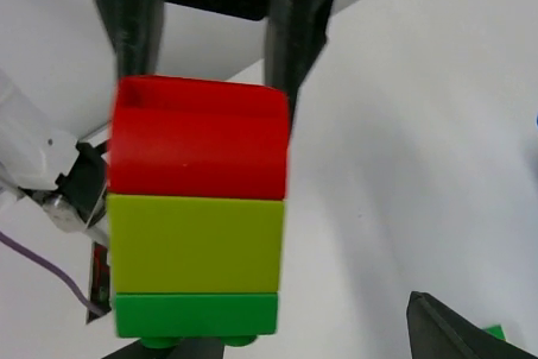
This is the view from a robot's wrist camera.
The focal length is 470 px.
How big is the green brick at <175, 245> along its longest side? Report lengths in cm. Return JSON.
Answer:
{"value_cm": 3.1}
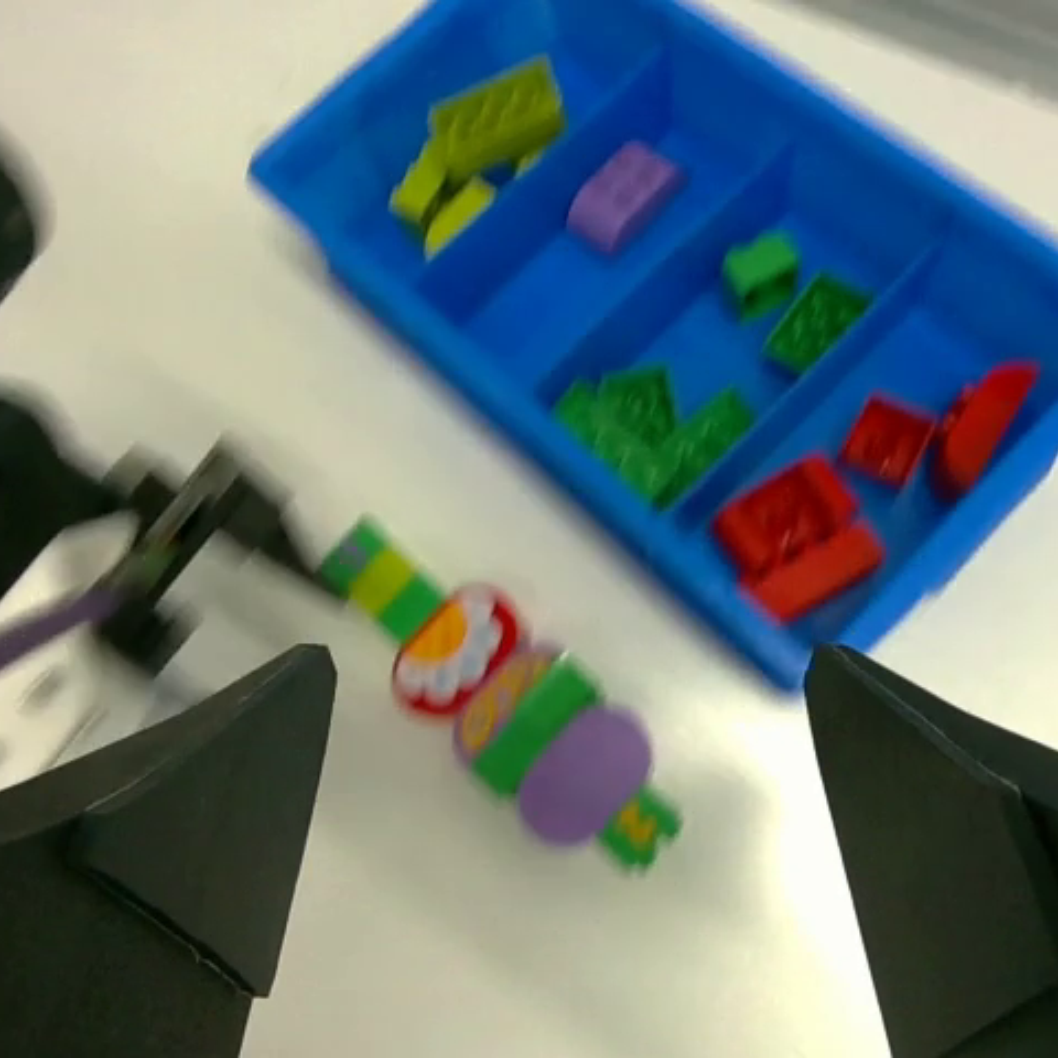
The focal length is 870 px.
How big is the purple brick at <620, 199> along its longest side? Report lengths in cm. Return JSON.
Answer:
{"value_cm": 5.8}
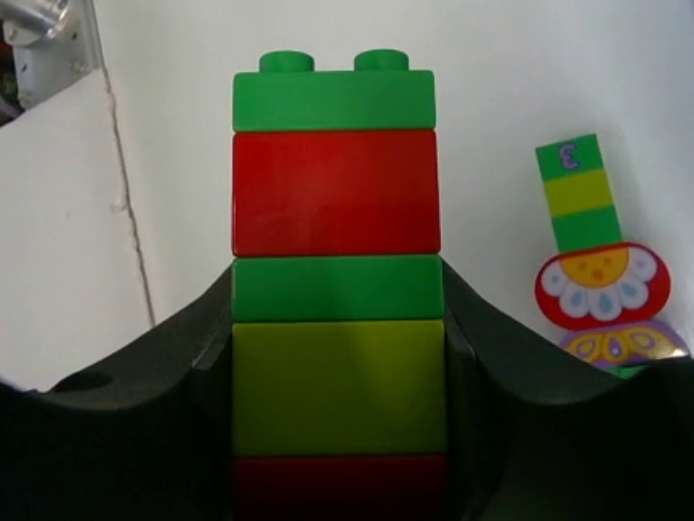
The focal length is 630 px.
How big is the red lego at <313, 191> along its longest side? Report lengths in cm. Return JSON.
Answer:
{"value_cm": 3.0}
